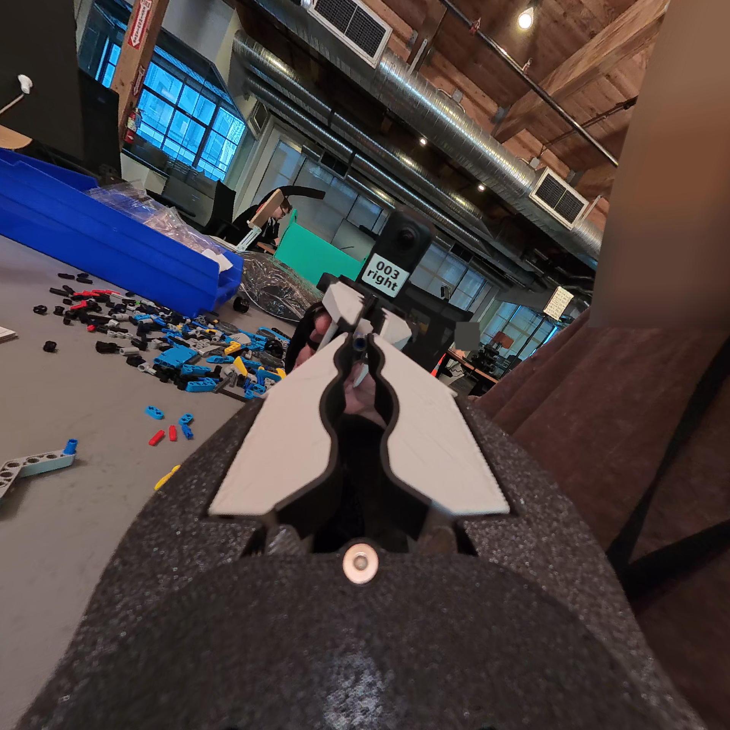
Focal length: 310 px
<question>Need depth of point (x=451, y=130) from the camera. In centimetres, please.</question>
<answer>317.2 cm.</answer>
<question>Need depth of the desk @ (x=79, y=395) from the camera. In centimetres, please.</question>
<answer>24.1 cm.</answer>
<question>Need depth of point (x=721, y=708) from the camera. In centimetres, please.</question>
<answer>14.8 cm.</answer>
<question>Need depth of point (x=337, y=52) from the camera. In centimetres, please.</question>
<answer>291.7 cm.</answer>
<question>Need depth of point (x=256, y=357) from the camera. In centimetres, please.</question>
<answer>48.6 cm.</answer>
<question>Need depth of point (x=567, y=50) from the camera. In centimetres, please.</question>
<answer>265.6 cm.</answer>
